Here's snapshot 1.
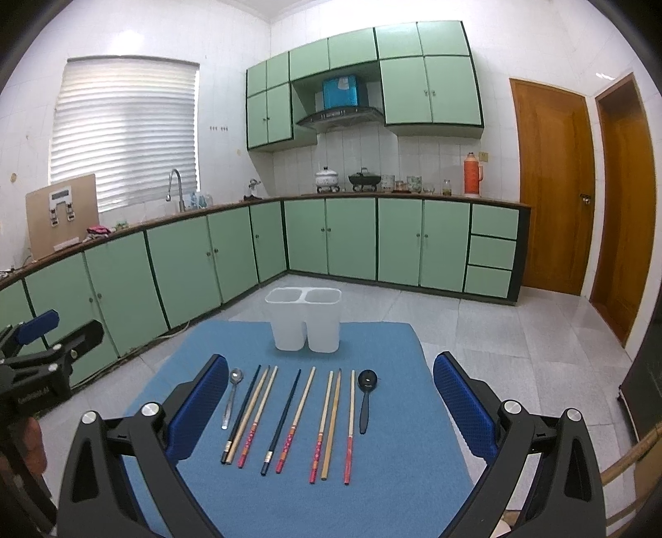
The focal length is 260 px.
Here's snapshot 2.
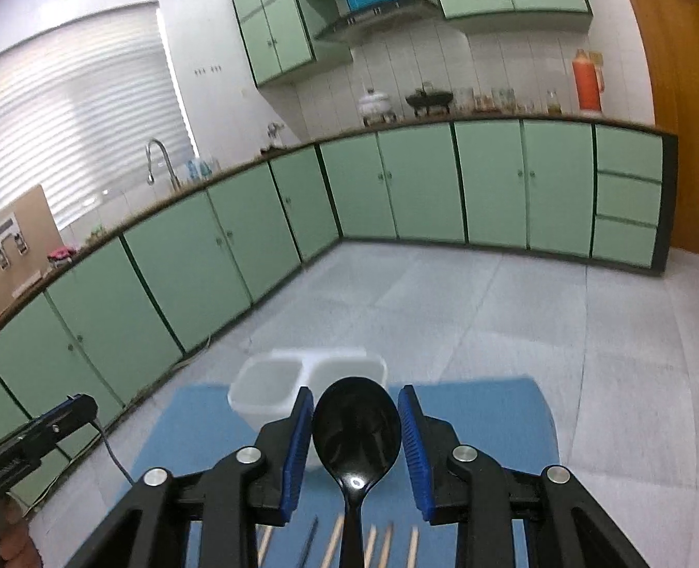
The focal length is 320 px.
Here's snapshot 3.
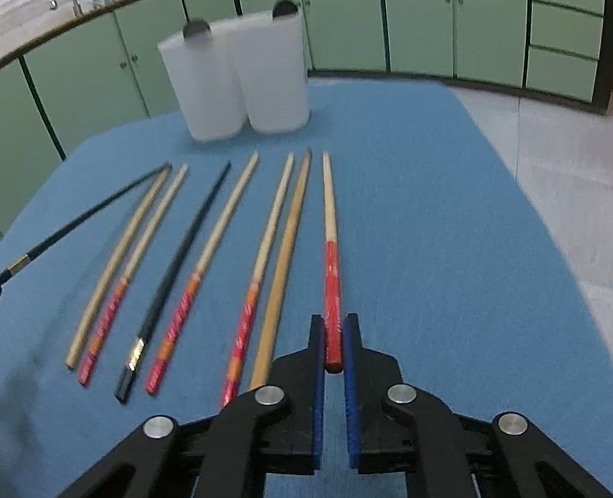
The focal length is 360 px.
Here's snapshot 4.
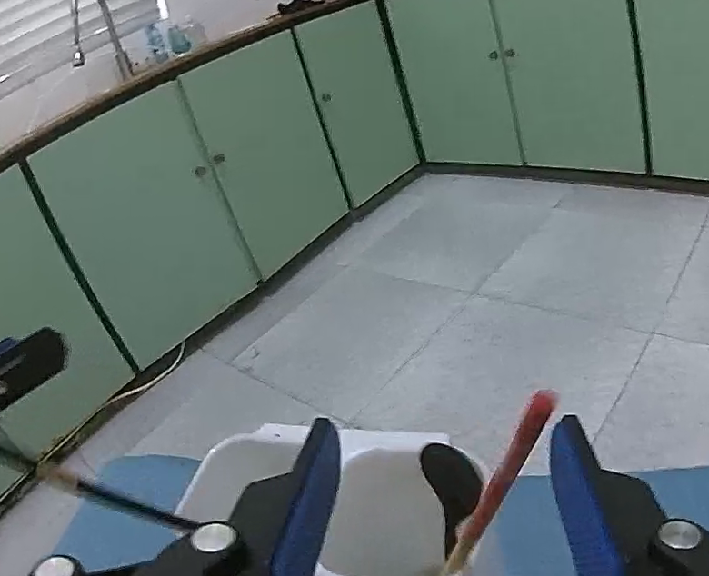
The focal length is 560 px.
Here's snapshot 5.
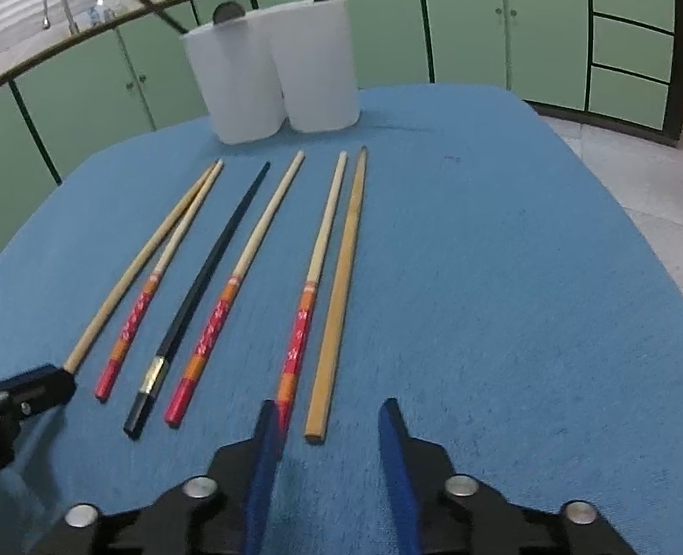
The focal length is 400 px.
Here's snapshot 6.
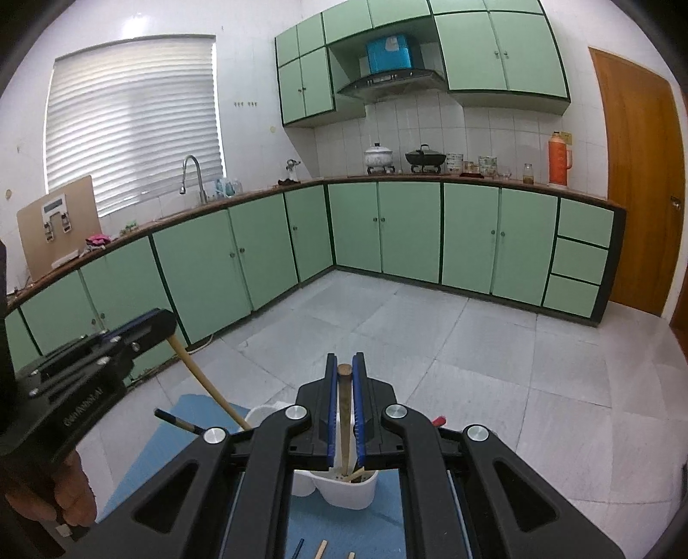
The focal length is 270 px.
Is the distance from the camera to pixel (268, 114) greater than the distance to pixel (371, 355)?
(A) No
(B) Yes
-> B
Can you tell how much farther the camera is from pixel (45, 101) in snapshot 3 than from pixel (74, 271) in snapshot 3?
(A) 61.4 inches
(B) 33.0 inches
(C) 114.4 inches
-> B
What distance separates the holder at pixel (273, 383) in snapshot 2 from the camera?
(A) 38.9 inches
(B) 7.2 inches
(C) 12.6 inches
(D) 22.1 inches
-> C
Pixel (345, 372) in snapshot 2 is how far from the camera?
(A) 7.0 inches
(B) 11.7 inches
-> B
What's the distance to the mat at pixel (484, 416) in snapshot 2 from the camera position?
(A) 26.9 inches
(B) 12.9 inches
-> B
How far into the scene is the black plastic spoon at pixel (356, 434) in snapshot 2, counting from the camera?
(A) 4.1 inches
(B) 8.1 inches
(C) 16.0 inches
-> A
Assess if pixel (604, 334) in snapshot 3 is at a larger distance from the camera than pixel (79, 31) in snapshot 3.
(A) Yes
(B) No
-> B
